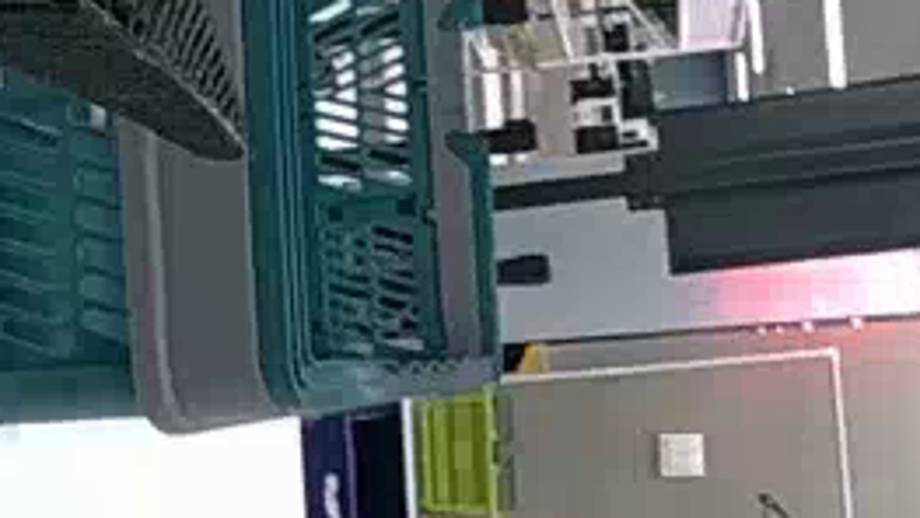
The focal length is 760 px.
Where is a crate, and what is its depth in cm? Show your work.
Location: (470, 488)
Edge pixels: (422, 458), (510, 454)
Apparent size = √((510 − 422)² + (458 − 454)²) = 88 px
True size ≈ 23.0 cm
Distance = focal length × true size / apparent size = 760 × 23.0 / 88 = 198.6 cm
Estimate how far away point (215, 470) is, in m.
0.625
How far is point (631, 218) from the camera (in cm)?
228.3
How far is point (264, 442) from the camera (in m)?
0.700
